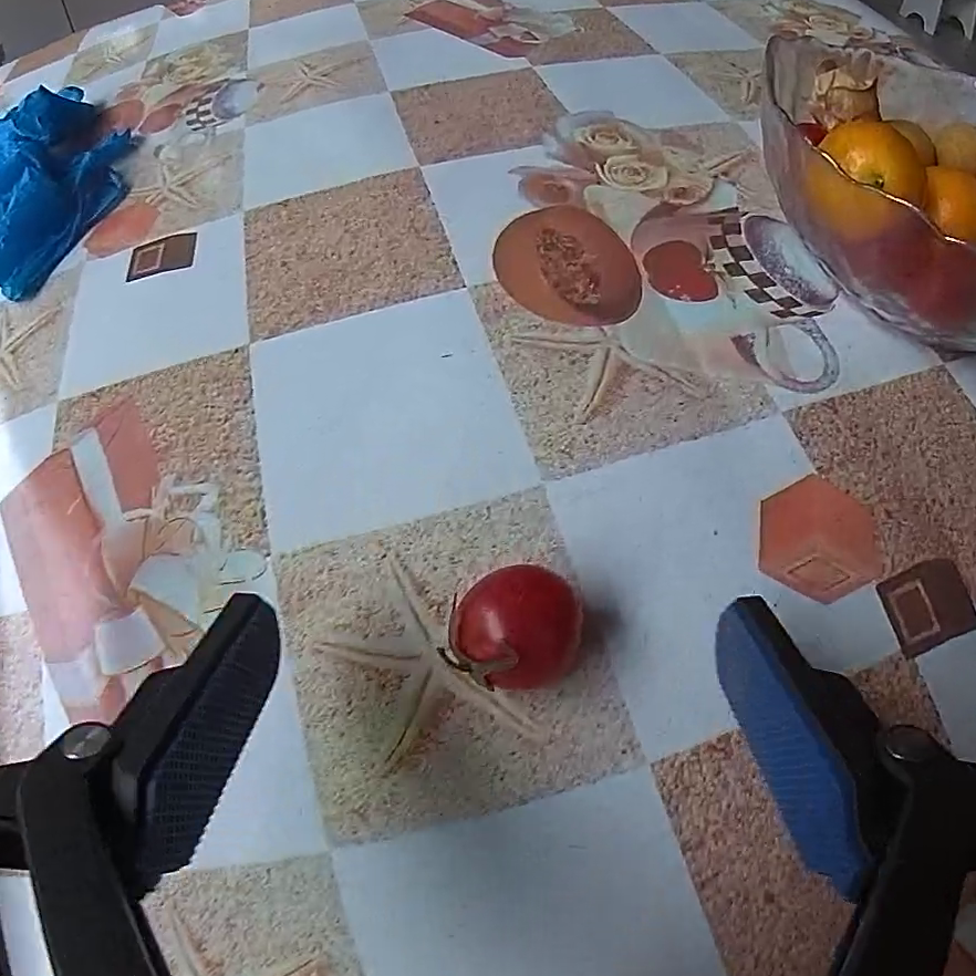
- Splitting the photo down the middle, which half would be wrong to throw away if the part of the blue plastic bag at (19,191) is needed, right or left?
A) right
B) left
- B
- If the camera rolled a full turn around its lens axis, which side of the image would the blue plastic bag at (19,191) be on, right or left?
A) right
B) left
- B
